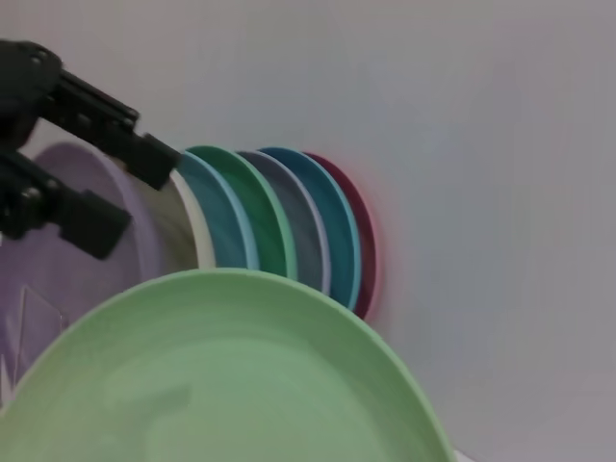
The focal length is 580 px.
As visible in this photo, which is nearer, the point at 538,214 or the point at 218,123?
the point at 538,214

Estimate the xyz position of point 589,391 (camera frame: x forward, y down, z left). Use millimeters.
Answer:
(373, 101, -174)

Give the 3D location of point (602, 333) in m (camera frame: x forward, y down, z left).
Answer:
(0.364, 0.062, -0.178)

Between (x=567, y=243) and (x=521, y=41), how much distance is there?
13.0 cm

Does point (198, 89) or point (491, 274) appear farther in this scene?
point (198, 89)

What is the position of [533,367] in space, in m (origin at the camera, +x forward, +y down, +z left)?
(0.397, 0.091, -0.148)

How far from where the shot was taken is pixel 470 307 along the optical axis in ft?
1.393

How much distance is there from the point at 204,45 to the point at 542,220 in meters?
0.368

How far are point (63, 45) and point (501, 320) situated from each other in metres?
0.649

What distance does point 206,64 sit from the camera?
579mm

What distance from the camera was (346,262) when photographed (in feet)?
1.489

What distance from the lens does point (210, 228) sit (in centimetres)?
38.3

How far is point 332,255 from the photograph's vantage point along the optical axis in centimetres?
45.4

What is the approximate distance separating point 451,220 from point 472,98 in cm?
8.7

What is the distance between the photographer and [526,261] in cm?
39.1

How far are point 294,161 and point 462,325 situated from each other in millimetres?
182

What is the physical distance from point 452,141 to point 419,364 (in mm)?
177

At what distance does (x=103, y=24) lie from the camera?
0.690 m

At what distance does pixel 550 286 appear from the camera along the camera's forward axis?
38.3 centimetres

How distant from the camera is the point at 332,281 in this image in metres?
0.455
